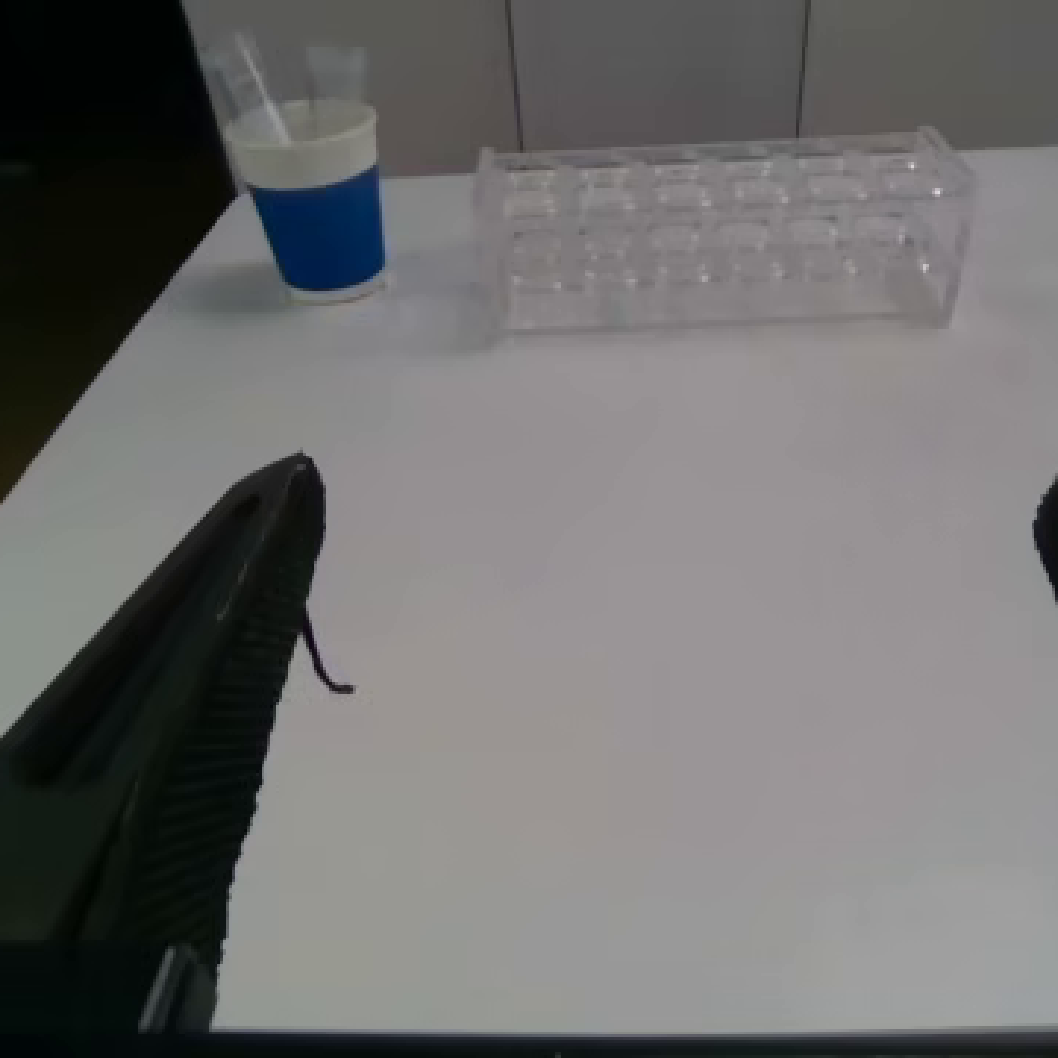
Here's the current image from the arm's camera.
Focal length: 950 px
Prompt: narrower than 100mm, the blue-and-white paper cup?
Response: yep

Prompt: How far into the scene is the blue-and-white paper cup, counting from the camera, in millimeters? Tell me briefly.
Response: The camera depth at the blue-and-white paper cup is 482mm.

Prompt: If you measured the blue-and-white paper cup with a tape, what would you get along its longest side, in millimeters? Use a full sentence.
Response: Based on the photo, the length of the blue-and-white paper cup is estimated at 104mm.

